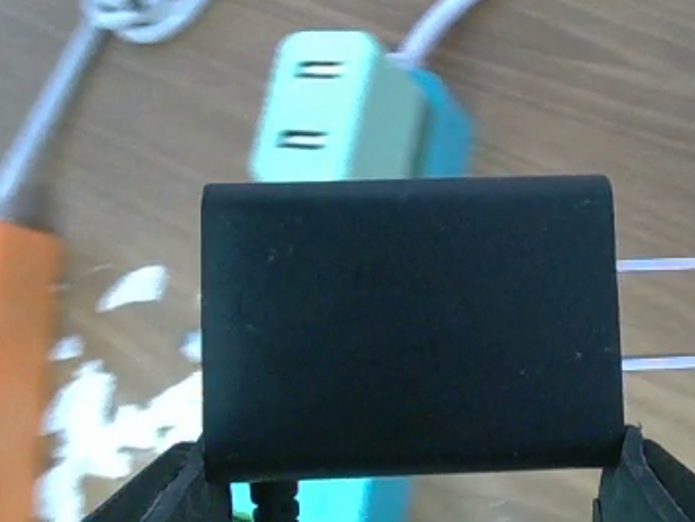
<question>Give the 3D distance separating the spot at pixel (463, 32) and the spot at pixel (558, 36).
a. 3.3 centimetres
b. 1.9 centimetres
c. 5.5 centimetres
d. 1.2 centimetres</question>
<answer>a.</answer>
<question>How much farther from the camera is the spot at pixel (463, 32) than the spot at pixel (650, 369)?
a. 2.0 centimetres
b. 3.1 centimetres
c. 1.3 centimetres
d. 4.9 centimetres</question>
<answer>d.</answer>
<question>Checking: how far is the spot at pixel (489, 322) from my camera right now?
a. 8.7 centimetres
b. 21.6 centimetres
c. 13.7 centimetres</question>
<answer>a.</answer>
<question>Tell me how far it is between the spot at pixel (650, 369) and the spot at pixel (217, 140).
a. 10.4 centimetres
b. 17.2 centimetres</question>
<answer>b.</answer>
